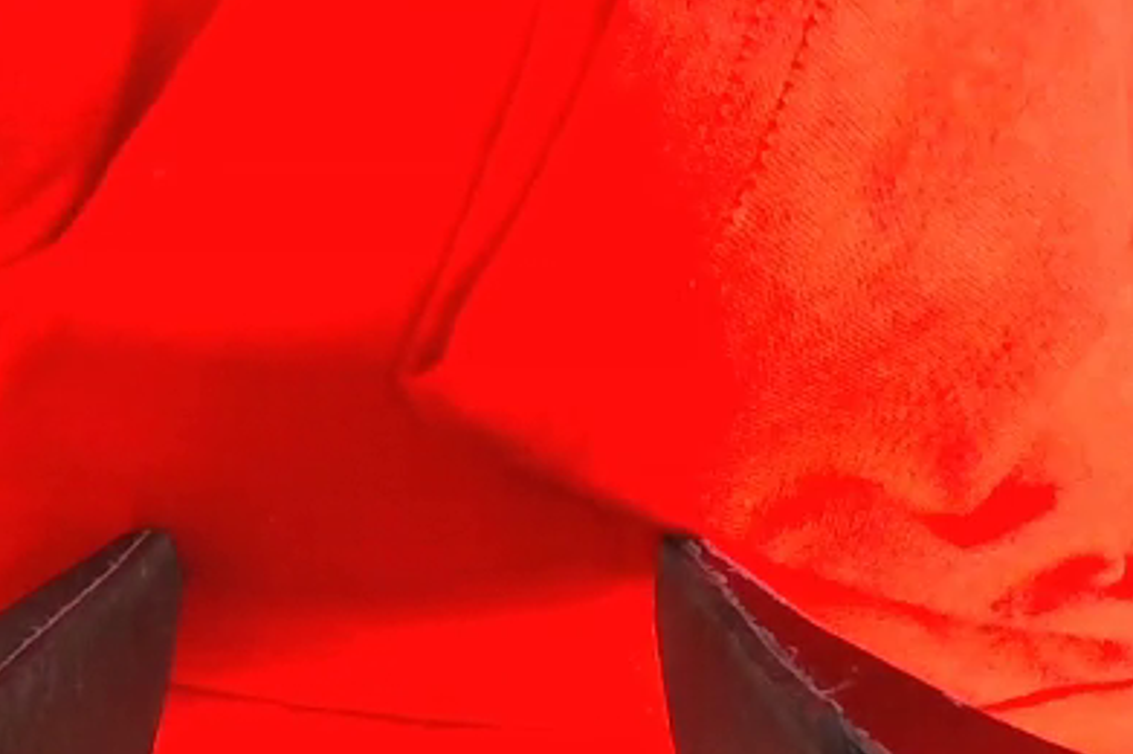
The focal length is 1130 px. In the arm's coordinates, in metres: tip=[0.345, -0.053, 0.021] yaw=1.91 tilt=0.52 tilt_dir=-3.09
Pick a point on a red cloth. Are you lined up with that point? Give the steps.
Red cloth: pixel (418, 134)
Going straight down, the gripper lands at: (409, 548)
Gap right in the picture ≈ 0.002 m
Gap up in the picture ≈ 0.053 m
Picture right, in the arm's axes = (cos(yaw), sin(yaw)) = (cos(1.91), sin(1.91)) = (-0.333, 0.943)
Picture up, in the arm's axes = (-sin(yaw), cos(yaw)) = (-0.943, -0.333)
Move = gap right × picture right + gap up × picture up = 0.002 × (-0.333, 0.943) + 0.053 × (-0.943, -0.333) = (-0.051, -0.016) m
Target = tip + move = (0.345, -0.053) + (-0.051, -0.016) = (0.294, -0.069) m
Length of the move = √((-0.051)² + (-0.016)²) = 0.053 m
Lined up (within 0.02 m)? 0.053 ≥ 0.02, so no
